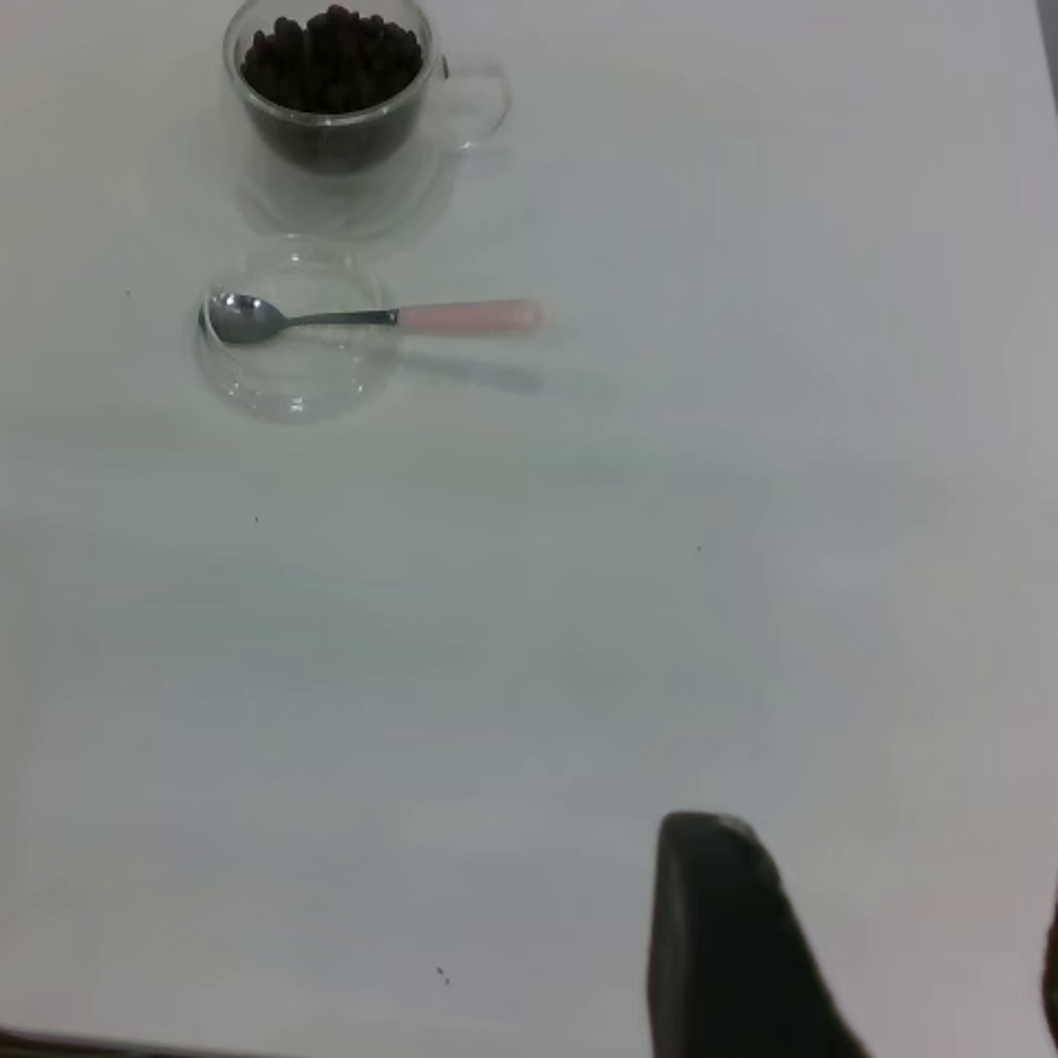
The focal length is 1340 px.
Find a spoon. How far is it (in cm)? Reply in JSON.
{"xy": [243, 320], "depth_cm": 57.6}
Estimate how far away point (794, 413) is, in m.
0.548
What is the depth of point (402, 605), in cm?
51.2
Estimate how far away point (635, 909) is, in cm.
45.5
